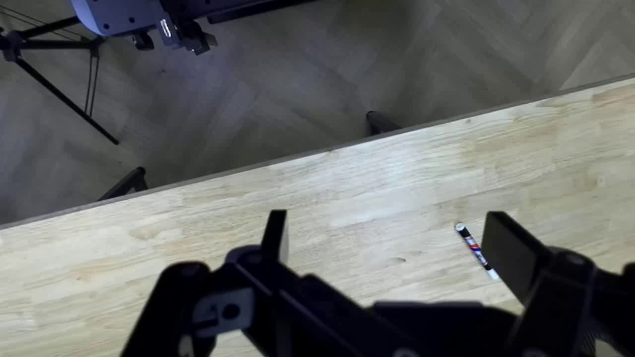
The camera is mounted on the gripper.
Question: depth from camera for the spot at pixel (239, 264)
Give it in mm.
Answer: 112 millimetres.

Question: Not the pixel distance, the real one: how far is the spot at pixel (112, 275) from the spot at pixel (239, 264)? Give it in mm.
Answer: 606 millimetres.

Question: What's the z-distance of the spot at pixel (392, 162) from the camera? Give it in mm.
Answer: 602 millimetres.

Question: Estimate the camera's range to the spot at pixel (467, 102). Give it in mm.
Answer: 1305 millimetres.

Question: Which one is less deep in the scene, the spot at pixel (476, 52) or the spot at pixel (508, 231)?
Answer: The spot at pixel (508, 231).

Question: Compute the depth of the spot at pixel (261, 81) in camera coordinates. Give it in mm.
Answer: 1202 millimetres.

Question: Depth reading at the spot at pixel (112, 275)? Give it in mm.
Answer: 609 millimetres.

